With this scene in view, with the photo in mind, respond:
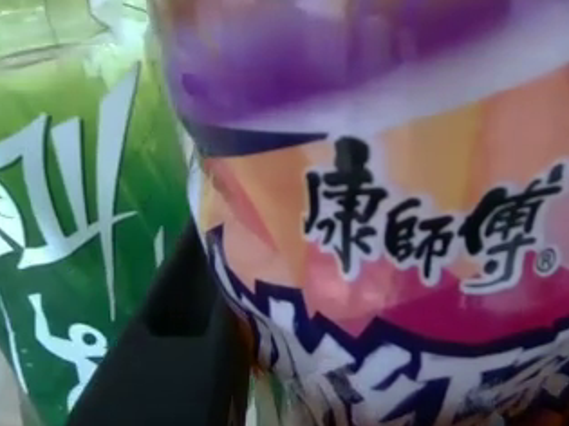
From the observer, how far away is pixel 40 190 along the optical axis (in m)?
0.108

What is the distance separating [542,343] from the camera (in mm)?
70

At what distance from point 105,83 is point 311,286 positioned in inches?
2.34

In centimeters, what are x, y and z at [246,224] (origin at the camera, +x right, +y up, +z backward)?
(-0.4, -0.1, -7.1)

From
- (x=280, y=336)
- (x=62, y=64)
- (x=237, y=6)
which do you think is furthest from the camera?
(x=62, y=64)

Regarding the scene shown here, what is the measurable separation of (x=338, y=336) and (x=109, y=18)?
67mm

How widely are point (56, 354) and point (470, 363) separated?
0.318 feet

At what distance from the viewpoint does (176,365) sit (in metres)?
0.079

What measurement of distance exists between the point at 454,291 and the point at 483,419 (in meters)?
0.024

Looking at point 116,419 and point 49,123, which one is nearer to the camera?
point 116,419

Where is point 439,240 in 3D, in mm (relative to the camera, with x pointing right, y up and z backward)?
(16, -3, -61)

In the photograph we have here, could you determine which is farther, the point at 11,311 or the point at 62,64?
the point at 11,311

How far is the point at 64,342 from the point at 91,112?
53 millimetres

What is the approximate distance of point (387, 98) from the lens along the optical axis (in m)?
0.054

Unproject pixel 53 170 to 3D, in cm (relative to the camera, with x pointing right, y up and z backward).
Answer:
(-4.0, 0.8, -10.8)

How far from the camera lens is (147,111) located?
0.387 feet

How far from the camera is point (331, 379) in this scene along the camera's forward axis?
0.077 meters

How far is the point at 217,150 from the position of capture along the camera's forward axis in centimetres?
6.7

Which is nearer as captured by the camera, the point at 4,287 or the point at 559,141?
the point at 559,141

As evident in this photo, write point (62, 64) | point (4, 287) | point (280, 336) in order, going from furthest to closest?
point (4, 287) > point (62, 64) > point (280, 336)

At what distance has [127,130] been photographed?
0.116 meters

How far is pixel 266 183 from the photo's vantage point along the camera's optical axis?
0.213ft
